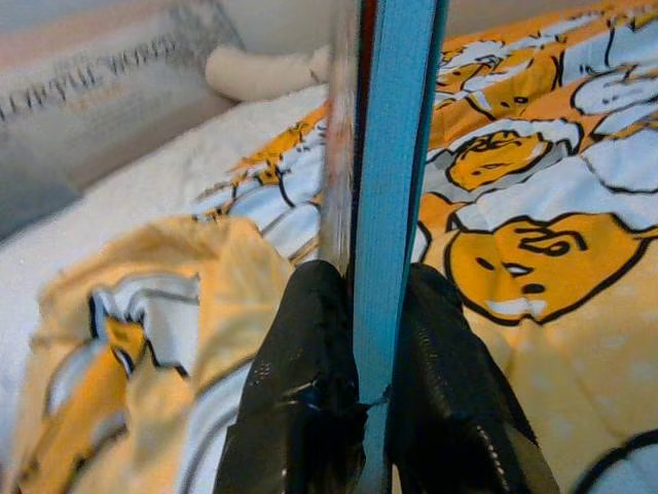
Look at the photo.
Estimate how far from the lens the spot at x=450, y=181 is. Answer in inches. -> 18.1in
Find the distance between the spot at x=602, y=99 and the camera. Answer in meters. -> 0.489m
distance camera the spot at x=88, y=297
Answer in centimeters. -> 39.5cm
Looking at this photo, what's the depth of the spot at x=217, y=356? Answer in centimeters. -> 31.0cm
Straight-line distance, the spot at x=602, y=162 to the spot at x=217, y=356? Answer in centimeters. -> 37.1cm
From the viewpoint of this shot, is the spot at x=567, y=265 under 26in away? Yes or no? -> Yes
